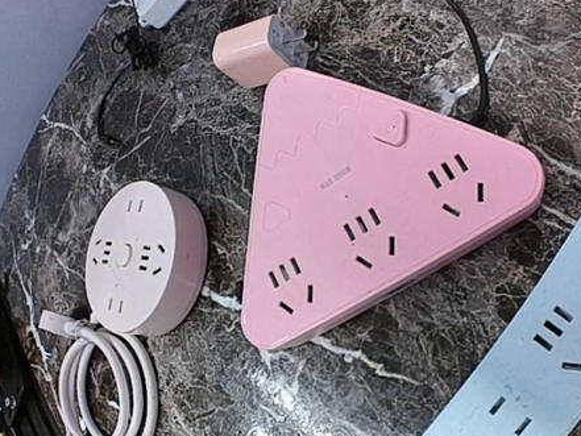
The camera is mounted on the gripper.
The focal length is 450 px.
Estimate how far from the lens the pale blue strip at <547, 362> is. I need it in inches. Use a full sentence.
The z-distance from the camera to the pale blue strip at <547, 362> is 5.4 in.
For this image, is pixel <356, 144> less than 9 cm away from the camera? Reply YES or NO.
NO.
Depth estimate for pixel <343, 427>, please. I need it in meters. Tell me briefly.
The camera is separated from pixel <343, 427> by 0.200 m.
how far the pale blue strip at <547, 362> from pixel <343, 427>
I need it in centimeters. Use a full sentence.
The vector from the pale blue strip at <547, 362> to pixel <343, 427> has a length of 10.5 cm.
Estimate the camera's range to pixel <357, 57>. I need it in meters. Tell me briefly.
The z-distance from the camera to pixel <357, 57> is 0.255 m.
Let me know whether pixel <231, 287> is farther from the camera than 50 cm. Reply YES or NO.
NO.
